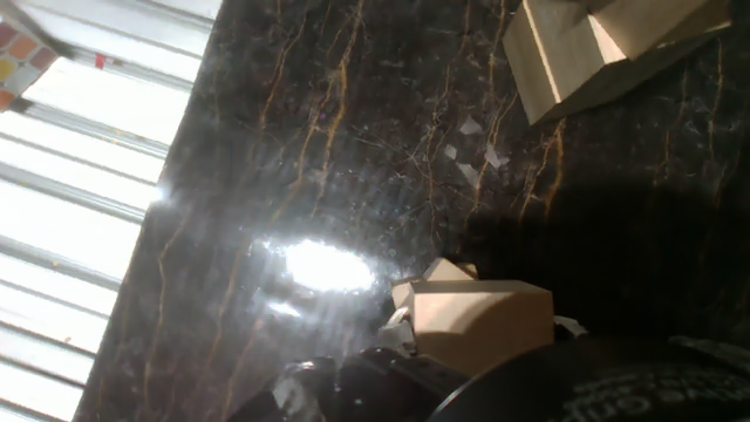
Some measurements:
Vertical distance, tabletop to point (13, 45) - 0.03m
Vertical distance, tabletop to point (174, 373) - 0.00m
